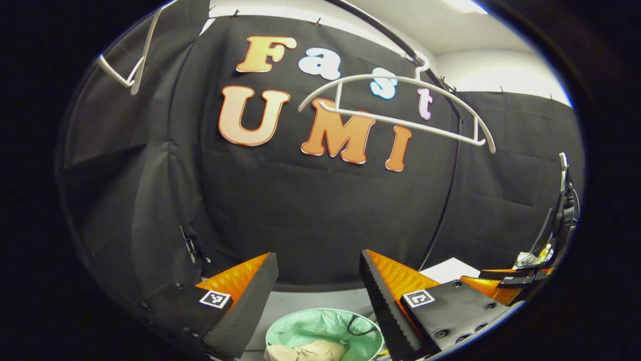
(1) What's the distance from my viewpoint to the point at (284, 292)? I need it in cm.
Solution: 99.5 cm.
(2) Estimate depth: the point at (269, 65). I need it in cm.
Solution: Its depth is about 67.0 cm.
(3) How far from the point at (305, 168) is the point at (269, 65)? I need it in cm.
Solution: ~61.8 cm
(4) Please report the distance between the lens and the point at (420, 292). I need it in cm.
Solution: It's 6.7 cm away.
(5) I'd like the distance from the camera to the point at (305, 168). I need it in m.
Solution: Estimated at 0.814 m.
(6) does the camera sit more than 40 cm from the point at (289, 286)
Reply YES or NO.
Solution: YES
